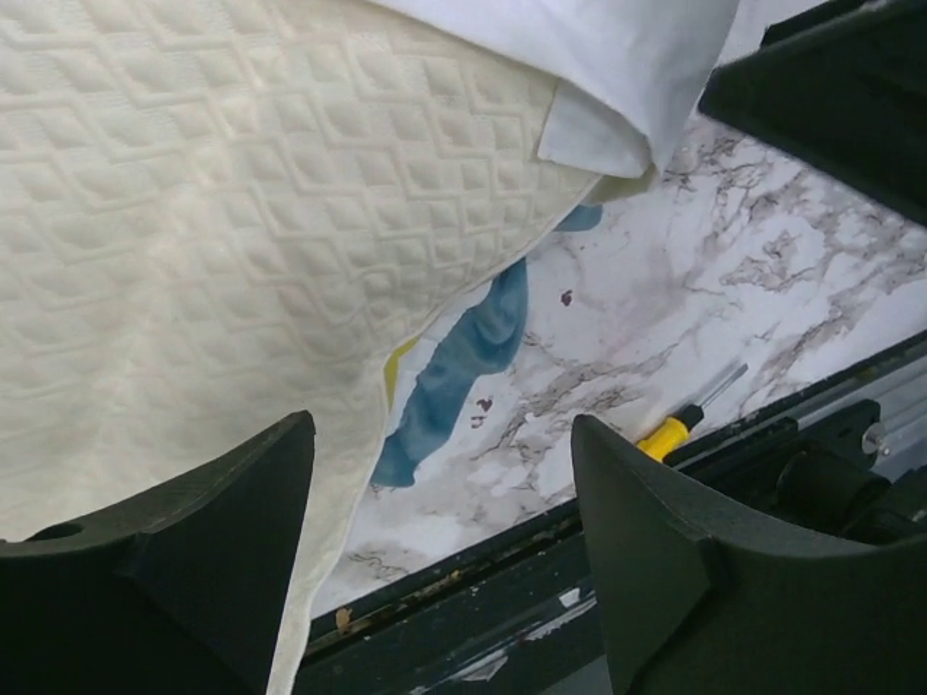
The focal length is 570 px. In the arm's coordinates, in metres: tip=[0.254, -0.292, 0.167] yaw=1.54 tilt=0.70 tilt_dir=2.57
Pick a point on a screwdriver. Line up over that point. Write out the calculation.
Screwdriver: at (677, 426)
Where the gripper would land: (377, 359)
Gap right in the image ≈ 0.225 m
Gap up in the image ≈ -0.097 m
Image right, in the arm's axes = (cos(yaw), sin(yaw)) = (cos(1.54), sin(1.54)) = (0.031, 1.000)
Image up, in the arm's axes = (-sin(yaw), cos(yaw)) = (-1.000, 0.031)
Move = gap right × image right + gap up × image up = 0.225 × (0.031, 1.000) + (-0.097) × (-1.000, 0.031) = (0.104, 0.222) m
Goal = tip + move = (0.254, -0.292) + (0.104, 0.222) = (0.358, -0.070) m
Distance to move = √(0.104² + 0.222²) = 0.245 m
Lined up to begin with (within 0.02 m)? 0.245 ≥ 0.02, so no
